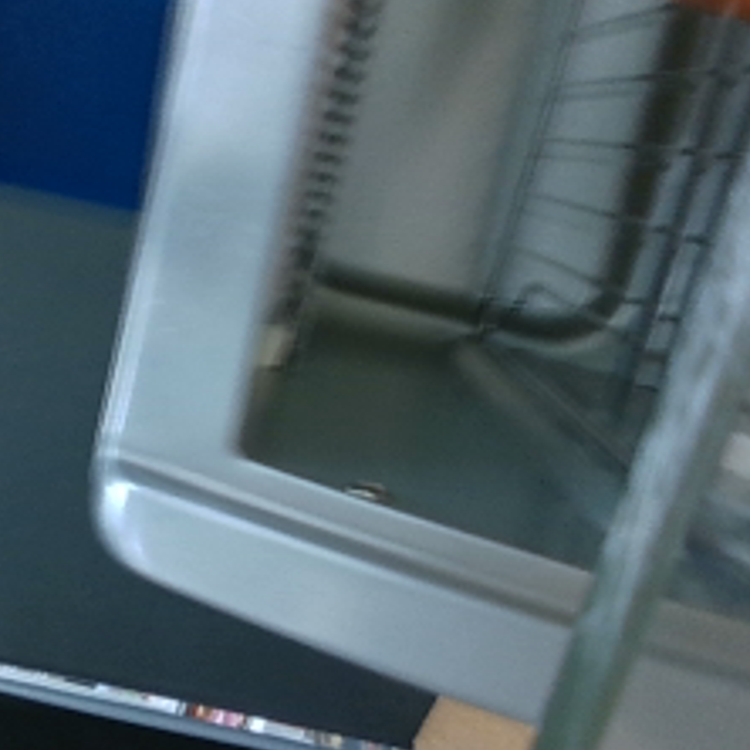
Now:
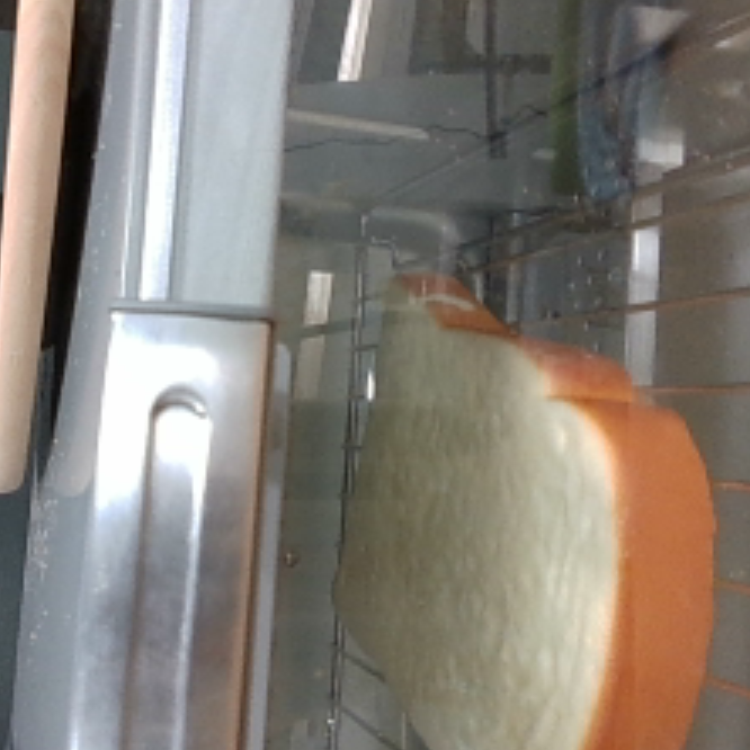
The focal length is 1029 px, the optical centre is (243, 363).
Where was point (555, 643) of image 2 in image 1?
out of view
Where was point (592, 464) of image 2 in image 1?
out of view
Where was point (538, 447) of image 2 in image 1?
out of view
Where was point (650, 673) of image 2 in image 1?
out of view
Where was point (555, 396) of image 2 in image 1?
out of view
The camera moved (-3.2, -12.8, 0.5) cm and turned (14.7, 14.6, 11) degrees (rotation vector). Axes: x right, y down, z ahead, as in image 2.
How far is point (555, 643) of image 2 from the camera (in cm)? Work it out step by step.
In image 1: out of view, so can't triangulate
Depth by eye ~ 20.4 cm
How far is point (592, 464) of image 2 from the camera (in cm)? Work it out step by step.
In image 1: out of view, so can't triangulate
Depth by eye ~ 19.9 cm
